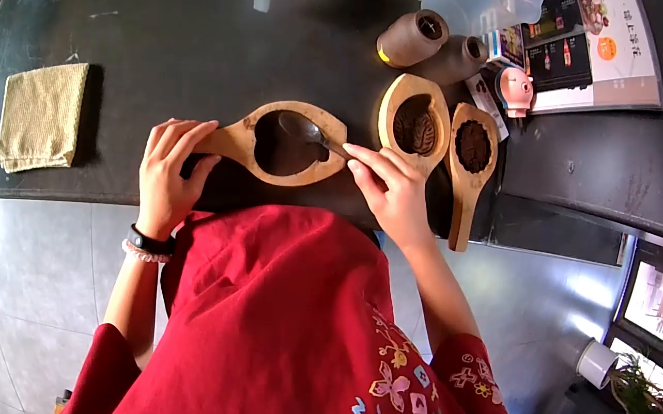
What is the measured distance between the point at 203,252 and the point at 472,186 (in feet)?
1.224

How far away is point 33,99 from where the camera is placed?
10.61 inches

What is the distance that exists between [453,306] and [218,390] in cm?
29.1

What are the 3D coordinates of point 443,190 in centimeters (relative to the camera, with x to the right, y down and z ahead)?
(17.2, -2.8, 46.7)

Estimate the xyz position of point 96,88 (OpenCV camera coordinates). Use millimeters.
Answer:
(-289, -167, 305)

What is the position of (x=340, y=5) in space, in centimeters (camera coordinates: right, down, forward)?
(2.4, -28.5, 38.2)

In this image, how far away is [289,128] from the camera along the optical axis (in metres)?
0.360

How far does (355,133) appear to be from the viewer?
0.403 meters

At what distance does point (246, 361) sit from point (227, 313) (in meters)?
0.044

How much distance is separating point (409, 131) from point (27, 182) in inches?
21.18

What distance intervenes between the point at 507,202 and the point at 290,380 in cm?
46.2

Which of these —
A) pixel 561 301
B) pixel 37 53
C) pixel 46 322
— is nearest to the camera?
pixel 37 53

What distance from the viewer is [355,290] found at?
309 millimetres

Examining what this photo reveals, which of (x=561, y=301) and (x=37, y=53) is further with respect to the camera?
(x=561, y=301)

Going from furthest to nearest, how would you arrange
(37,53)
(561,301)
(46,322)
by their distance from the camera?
(561,301) → (46,322) → (37,53)

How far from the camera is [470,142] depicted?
16.68 inches

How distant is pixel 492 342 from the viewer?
168.2 cm

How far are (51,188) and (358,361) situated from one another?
430 mm

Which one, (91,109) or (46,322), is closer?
(91,109)

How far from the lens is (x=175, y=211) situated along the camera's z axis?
1.015 feet

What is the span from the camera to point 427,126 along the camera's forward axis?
42.1 cm

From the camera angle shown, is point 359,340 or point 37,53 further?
point 37,53

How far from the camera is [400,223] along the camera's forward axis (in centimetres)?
33.9
